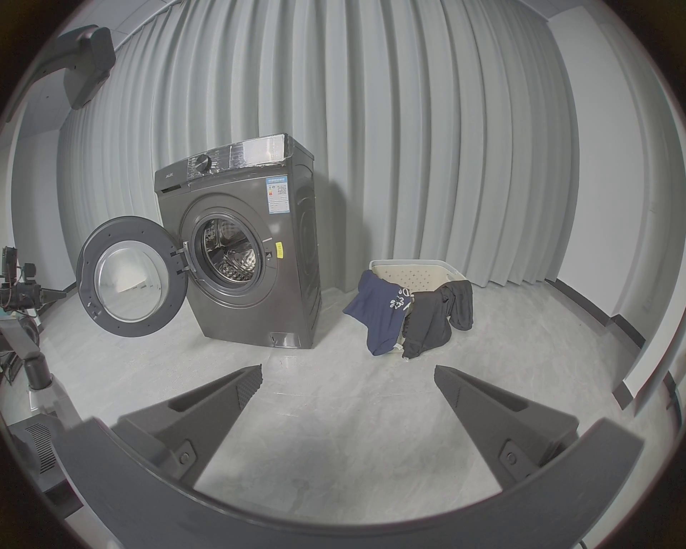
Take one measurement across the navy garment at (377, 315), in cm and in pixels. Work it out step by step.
Real span ≈ 20.4 cm
Edge pixels: (351, 301), (400, 327)
Apparent span = √((400 - 351)² + (327 - 301)²) = 55 px
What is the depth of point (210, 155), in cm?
46.0
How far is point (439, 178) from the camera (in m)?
0.97
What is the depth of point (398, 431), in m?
0.47
